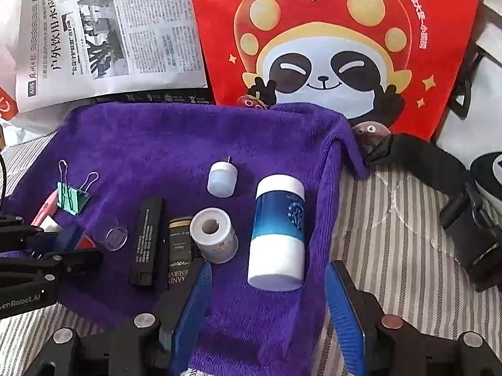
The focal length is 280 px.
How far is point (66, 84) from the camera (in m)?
0.268
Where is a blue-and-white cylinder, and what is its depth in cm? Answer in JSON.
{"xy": [279, 234], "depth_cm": 17.4}
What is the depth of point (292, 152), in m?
0.252
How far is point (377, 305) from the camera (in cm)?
8.4
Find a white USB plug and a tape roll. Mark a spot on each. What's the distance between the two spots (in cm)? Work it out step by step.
White USB plug: pixel (223, 178), depth: about 22.5 cm
Tape roll: pixel (214, 234), depth: about 18.4 cm
Gap across the image: about 3.9 cm
Depth gap = 22.5 - 18.4 = 4.1 cm
Distance = sqrt(gap across the image^2 + depth gap^2) = sqrt(3.9^2 + 4.1^2) = 5.7 cm
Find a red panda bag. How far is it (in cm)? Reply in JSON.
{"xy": [332, 10], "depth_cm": 17.4}
